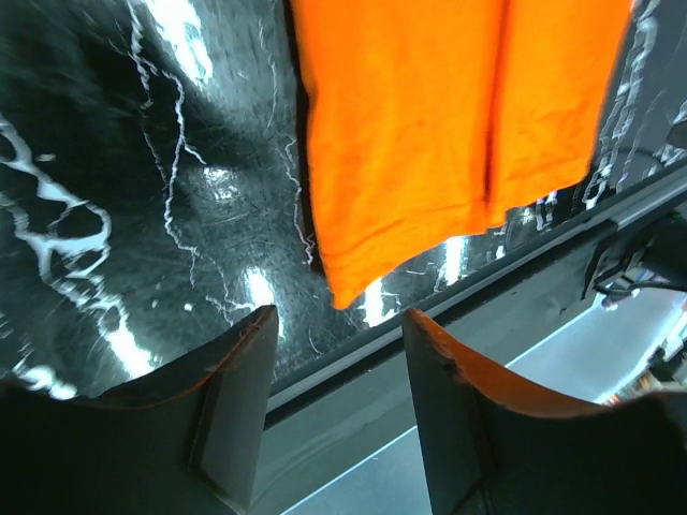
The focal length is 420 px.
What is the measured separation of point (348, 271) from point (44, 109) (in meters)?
0.134

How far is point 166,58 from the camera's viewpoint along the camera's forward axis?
5.29 inches

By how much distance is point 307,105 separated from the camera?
6.64 inches

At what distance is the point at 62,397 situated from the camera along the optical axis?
182 millimetres

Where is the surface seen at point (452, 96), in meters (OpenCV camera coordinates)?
(0.050, -0.078, 0.195)

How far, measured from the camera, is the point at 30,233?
14.1 cm

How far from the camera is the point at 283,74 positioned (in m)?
0.157

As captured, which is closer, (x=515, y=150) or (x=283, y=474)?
(x=515, y=150)

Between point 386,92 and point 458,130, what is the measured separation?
0.051 metres

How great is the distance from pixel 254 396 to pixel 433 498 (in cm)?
5.3

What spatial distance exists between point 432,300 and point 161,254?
0.192m

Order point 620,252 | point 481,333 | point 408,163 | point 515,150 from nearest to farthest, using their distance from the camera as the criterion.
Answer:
1. point 408,163
2. point 515,150
3. point 481,333
4. point 620,252

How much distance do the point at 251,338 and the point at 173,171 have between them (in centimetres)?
8.1

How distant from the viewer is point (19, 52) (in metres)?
0.115

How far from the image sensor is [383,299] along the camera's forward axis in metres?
0.266

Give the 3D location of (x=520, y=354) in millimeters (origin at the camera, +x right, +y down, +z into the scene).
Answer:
(184, 98, 438)

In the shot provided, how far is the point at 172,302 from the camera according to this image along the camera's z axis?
0.607ft

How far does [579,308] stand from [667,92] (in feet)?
0.750

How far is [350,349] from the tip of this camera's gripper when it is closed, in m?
0.136

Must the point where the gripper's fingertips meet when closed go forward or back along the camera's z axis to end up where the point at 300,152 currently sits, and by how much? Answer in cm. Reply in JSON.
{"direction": "forward", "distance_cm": 2.9}

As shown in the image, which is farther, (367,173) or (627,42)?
(627,42)

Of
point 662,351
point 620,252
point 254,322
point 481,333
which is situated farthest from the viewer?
point 662,351

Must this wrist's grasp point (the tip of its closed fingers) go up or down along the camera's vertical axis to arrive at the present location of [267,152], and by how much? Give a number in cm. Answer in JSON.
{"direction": "up", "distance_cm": 6.4}

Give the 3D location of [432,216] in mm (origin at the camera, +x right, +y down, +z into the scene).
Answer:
(48, -25, 232)

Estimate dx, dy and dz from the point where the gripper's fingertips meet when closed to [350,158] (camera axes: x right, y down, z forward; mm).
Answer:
(4, -65, 34)

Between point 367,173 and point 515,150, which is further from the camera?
point 515,150

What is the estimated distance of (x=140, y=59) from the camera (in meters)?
0.130
